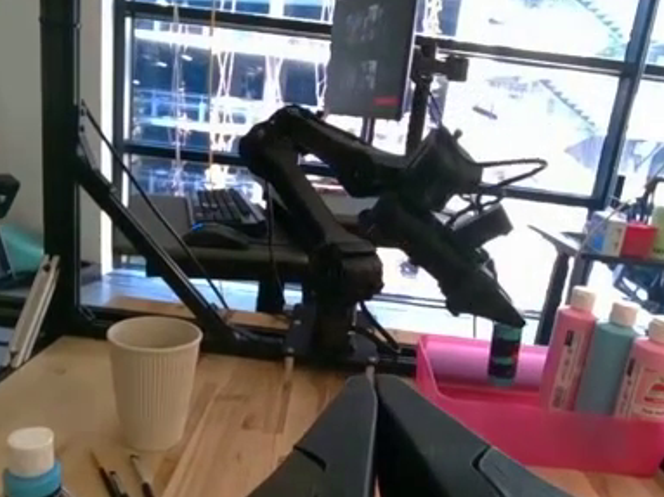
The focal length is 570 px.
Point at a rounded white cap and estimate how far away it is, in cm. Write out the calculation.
Location: (30, 440)
Opposite edges: (31, 428), (31, 477)
Span in pixels = 477 - 428 = 49 px
Physical span ≈ 2.9 cm
Depth = focal length · physical span / span in pixels = 570 · 2.9 / 49 = 33.7 cm
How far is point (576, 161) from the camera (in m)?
3.464
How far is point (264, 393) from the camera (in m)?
0.651
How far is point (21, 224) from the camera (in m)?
3.370
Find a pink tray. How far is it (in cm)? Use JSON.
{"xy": [578, 440], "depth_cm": 55.7}
